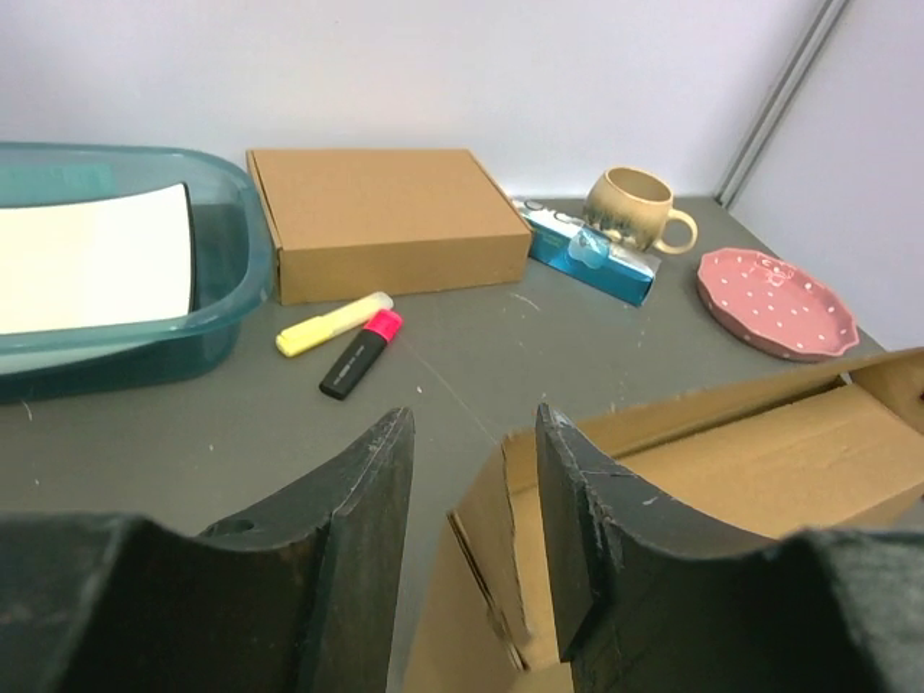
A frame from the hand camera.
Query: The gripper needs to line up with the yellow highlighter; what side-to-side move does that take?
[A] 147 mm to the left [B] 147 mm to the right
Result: [A]
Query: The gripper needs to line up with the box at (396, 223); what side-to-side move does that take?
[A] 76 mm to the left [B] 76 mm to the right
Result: [A]
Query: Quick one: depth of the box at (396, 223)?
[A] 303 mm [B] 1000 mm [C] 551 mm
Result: [C]
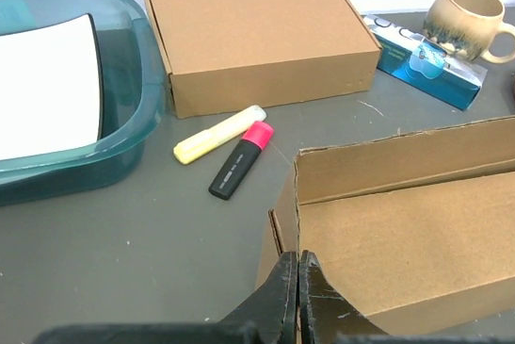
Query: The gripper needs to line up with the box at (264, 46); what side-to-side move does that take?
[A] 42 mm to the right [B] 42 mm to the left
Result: [B]
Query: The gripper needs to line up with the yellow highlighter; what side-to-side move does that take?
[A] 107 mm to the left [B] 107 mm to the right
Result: [A]
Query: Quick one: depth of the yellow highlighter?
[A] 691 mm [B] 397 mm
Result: [B]
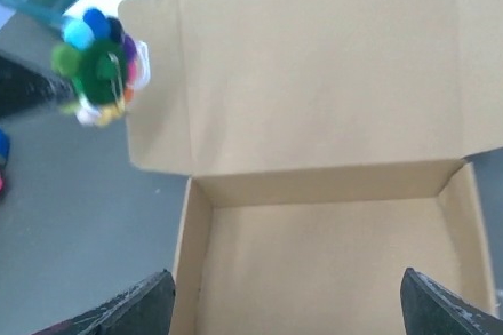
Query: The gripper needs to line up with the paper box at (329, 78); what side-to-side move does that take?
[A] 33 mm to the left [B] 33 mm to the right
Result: [B]
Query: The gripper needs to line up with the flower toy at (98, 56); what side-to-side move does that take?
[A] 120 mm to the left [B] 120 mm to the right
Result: [A]
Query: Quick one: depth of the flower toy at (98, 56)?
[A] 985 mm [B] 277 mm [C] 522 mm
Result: [B]
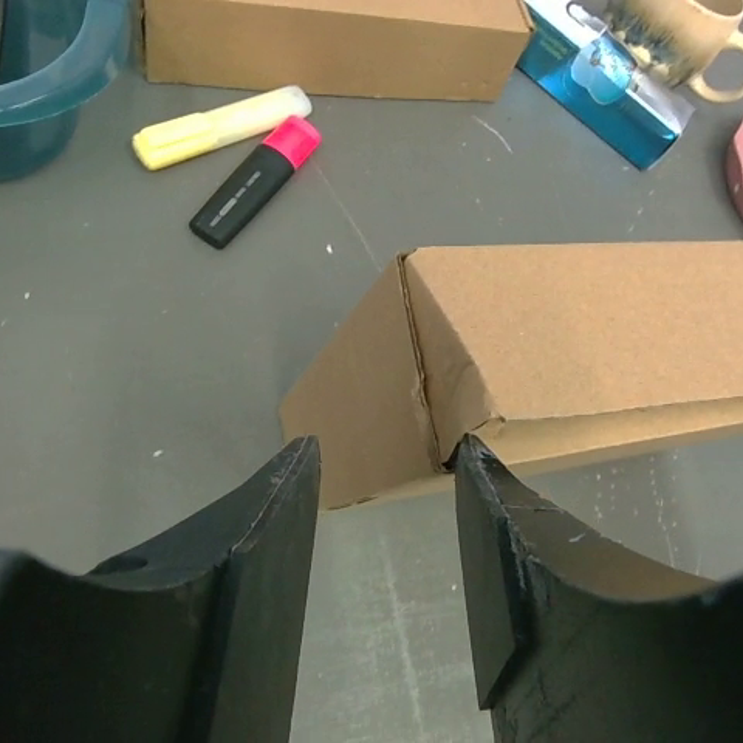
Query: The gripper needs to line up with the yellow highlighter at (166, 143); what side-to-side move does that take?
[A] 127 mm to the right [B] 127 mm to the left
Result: [B]
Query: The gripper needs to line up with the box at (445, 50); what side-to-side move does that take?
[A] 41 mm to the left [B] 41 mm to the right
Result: [B]
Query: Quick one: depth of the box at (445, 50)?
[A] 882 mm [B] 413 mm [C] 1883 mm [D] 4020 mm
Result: [B]
